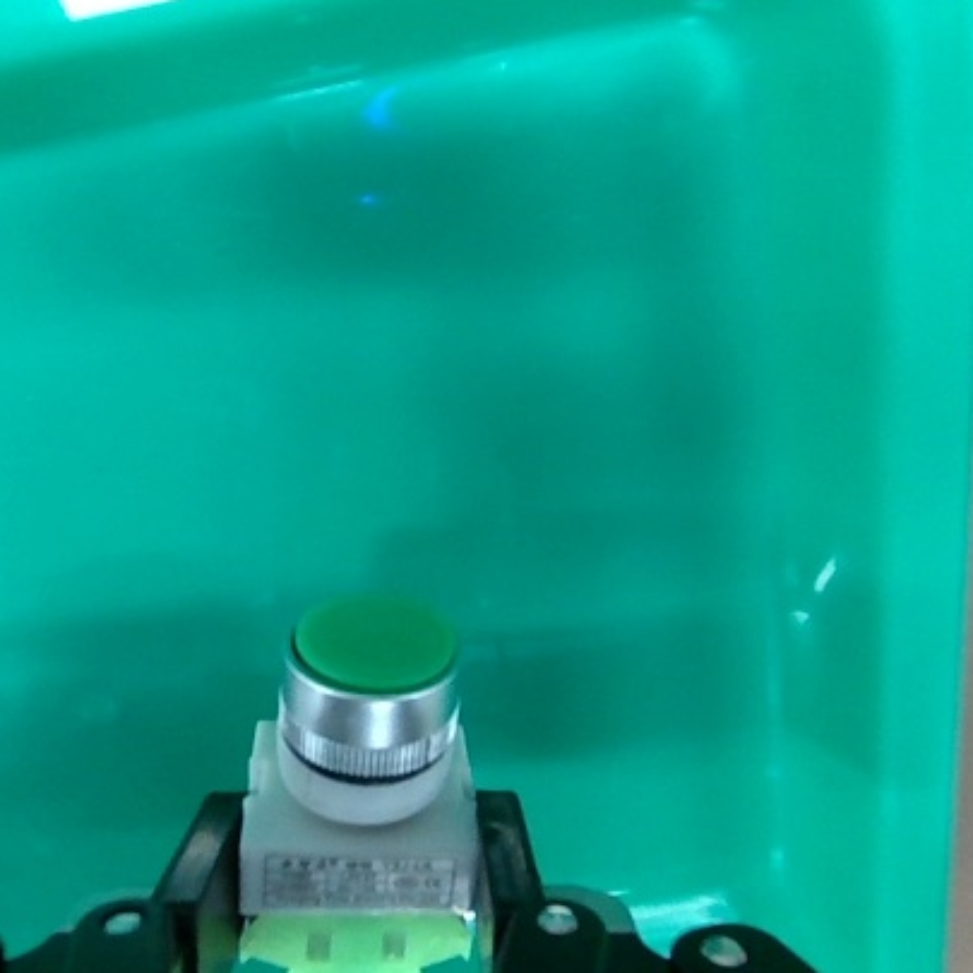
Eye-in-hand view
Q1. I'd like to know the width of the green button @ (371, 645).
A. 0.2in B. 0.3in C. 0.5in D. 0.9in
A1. D

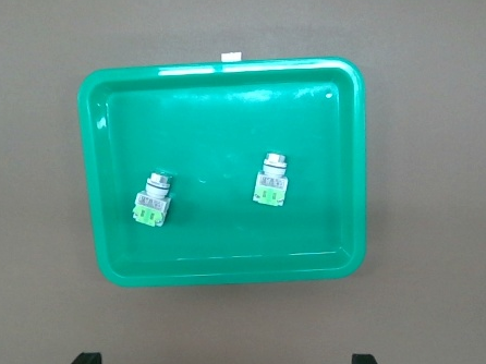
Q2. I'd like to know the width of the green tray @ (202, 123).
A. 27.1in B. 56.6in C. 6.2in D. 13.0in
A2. D

